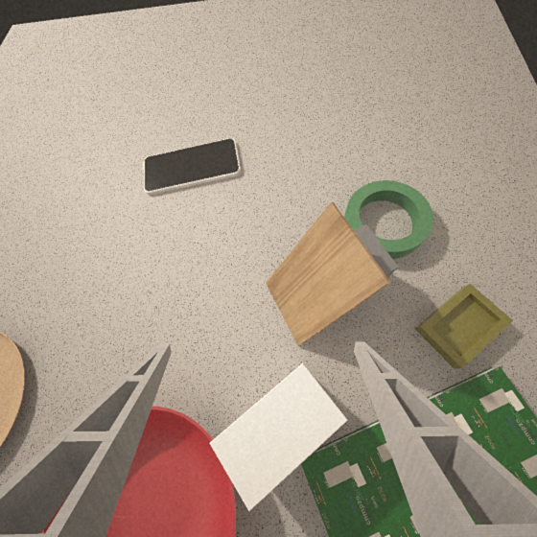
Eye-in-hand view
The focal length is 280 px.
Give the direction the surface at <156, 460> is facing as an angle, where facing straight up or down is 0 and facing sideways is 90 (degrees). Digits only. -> 1
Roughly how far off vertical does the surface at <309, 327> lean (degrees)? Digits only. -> 35
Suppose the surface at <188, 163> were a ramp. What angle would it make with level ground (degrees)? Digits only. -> 0
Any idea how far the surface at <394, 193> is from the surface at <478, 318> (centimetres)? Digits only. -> 18.6
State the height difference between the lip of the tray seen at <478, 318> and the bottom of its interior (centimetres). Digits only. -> 0.8
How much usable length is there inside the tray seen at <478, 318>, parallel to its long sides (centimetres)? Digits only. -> 6.5
